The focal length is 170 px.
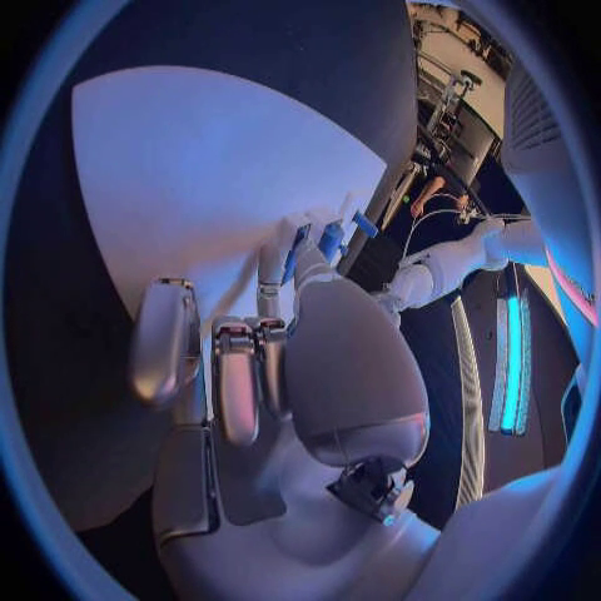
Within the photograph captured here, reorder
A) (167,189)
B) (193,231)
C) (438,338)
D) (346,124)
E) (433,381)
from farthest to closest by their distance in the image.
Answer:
(438,338)
(433,381)
(346,124)
(193,231)
(167,189)

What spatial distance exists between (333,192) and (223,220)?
0.123 metres

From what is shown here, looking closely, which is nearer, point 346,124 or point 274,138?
point 274,138

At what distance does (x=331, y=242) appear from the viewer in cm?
15.2

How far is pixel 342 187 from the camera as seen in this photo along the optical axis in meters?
0.167

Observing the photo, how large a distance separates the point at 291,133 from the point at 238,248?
6.5 cm

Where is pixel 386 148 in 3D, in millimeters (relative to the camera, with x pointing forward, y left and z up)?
(208, -145, 198)

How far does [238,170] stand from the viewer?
70 millimetres

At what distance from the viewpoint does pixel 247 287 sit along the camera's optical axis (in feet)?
0.449

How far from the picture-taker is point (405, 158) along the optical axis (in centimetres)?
39.6

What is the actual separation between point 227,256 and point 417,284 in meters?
0.422

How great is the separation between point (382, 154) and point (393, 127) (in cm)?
4.2

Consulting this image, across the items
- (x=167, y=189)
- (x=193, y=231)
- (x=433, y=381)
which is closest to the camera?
(x=167, y=189)

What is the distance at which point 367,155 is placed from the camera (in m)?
0.169

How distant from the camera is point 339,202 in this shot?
18.5 cm

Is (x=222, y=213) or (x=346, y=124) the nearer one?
(x=222, y=213)

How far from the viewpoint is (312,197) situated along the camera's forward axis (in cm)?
13.4

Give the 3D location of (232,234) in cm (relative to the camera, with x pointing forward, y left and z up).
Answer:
(9.2, 3.8, 3.1)

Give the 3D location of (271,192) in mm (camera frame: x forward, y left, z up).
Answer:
(96, 16, 54)

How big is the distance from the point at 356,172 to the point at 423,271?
1.006ft

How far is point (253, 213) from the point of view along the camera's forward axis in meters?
0.095

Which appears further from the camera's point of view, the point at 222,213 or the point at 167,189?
the point at 222,213
